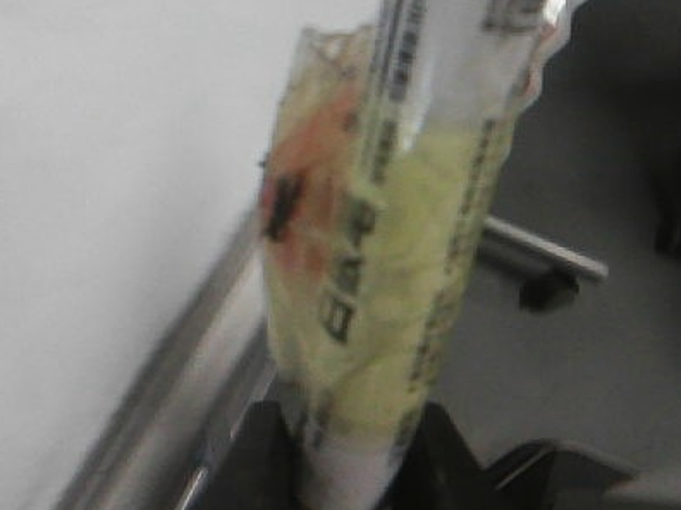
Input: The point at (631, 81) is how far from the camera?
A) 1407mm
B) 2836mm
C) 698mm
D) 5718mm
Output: A
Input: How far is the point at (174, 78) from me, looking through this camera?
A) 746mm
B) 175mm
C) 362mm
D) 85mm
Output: B
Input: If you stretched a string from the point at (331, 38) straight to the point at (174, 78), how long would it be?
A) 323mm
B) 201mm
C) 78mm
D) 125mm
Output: C
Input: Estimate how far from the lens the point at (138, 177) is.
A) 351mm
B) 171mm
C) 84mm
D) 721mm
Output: B
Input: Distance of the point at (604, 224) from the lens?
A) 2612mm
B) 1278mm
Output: B
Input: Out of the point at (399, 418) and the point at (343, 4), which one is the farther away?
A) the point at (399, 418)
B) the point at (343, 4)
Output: B
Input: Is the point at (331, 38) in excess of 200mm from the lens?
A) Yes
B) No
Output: B
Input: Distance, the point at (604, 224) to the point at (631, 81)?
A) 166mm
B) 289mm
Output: B
